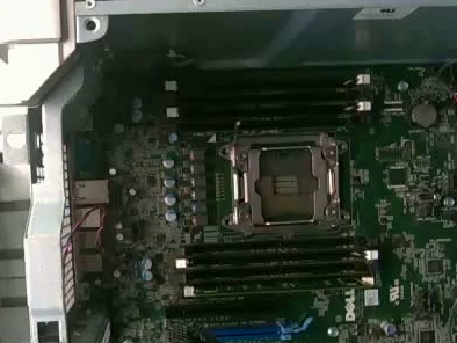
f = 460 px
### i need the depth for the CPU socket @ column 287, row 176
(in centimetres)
In this image, the depth of the CPU socket @ column 287, row 176 is roughly 36.0 cm.

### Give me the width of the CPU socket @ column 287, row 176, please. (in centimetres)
Edge to edge, the CPU socket @ column 287, row 176 spans 8.3 cm.

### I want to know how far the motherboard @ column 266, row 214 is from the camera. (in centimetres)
The z-distance from the camera to the motherboard @ column 266, row 214 is 36.0 cm.

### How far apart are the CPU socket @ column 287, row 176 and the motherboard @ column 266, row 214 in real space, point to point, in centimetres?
Measured in 3D, the distance from the CPU socket @ column 287, row 176 to the motherboard @ column 266, row 214 is 3.4 cm.

